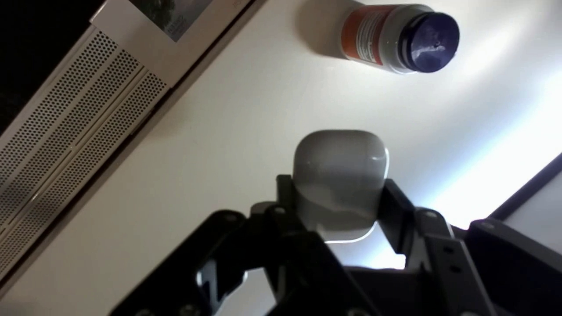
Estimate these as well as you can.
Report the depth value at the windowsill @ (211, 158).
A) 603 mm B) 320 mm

B

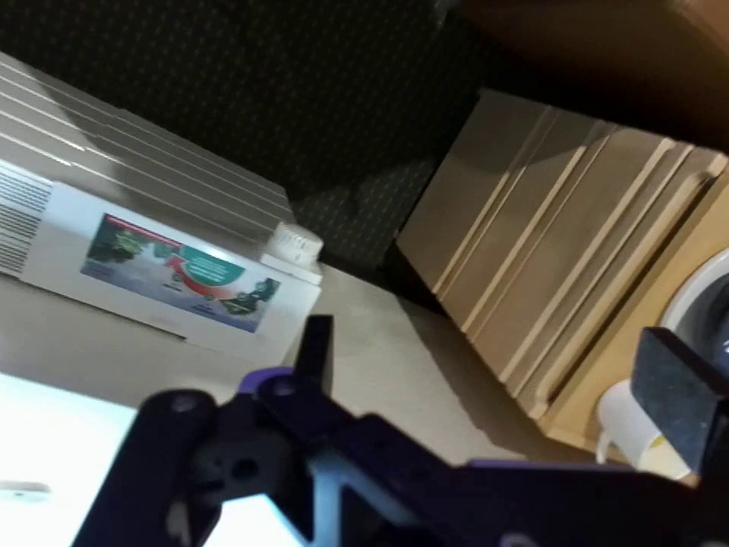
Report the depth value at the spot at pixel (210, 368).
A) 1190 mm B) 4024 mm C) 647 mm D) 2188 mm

C

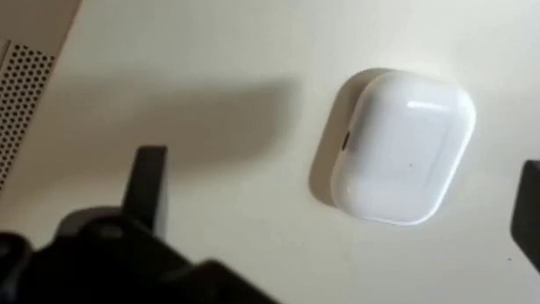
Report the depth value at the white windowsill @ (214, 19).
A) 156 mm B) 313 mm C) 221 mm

C

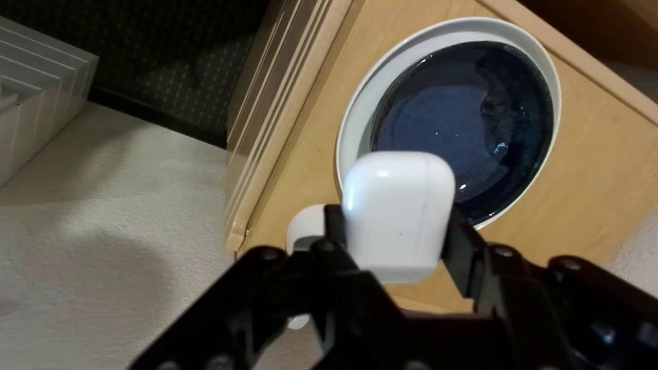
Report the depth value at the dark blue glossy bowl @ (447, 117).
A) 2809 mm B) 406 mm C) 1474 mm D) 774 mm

B

